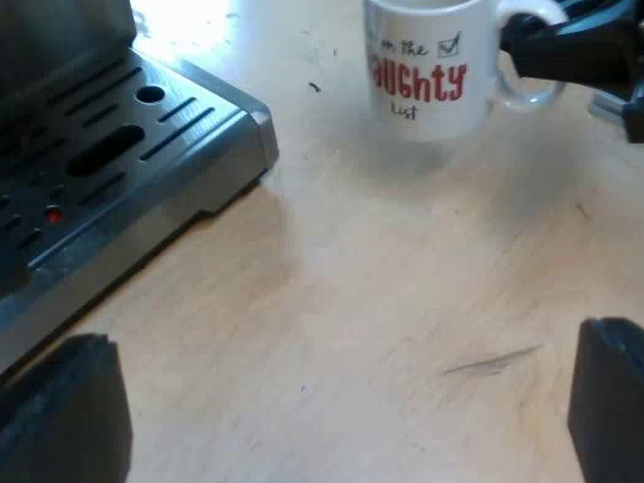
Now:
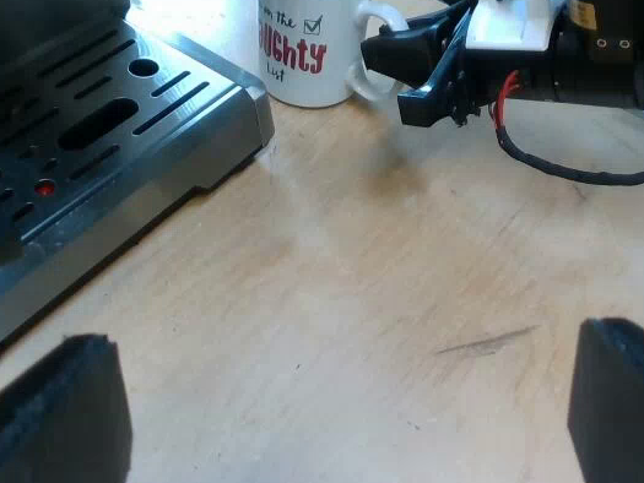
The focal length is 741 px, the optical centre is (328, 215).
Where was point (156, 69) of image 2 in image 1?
[162, 95]
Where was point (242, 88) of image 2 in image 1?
[247, 113]
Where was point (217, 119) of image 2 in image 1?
[222, 144]
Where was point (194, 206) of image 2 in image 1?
[199, 230]
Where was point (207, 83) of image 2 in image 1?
[213, 109]
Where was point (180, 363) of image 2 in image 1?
[187, 386]
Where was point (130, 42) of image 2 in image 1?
[137, 70]
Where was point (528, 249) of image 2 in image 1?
[531, 268]
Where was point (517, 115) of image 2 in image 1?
[519, 136]
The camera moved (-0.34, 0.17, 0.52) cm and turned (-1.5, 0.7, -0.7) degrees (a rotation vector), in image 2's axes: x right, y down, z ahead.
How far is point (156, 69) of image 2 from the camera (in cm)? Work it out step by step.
In image 1: (162, 95)
Lens distortion: small
With the camera's turn undone = (162, 95) rotated by (1.5, -0.7, 0.7) degrees = (153, 73)
Shift in y = 73 − 69 = 4 px, too small to triangulate
Estimated depth ≈ 48.1 cm
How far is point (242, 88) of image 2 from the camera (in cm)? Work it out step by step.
In image 1: (247, 113)
Lens distortion: small
With the camera's turn undone = (247, 113) rotated by (1.5, -0.7, 0.7) degrees = (239, 92)
Shift in y = 92 − 88 = 4 px, too small to triangulate
Estimated depth ≈ 47.7 cm
